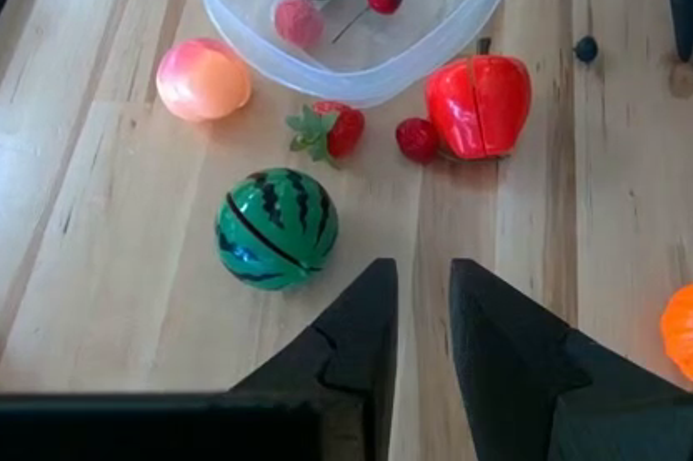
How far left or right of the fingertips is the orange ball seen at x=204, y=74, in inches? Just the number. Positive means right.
-4.5

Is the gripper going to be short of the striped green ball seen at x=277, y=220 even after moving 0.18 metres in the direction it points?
no

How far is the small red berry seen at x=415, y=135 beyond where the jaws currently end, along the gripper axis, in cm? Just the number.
20.3

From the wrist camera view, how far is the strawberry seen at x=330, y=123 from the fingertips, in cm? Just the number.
20.7

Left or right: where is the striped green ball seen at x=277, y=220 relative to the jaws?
left

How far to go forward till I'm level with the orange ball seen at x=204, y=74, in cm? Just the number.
21.7

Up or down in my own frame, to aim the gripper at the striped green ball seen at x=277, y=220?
down

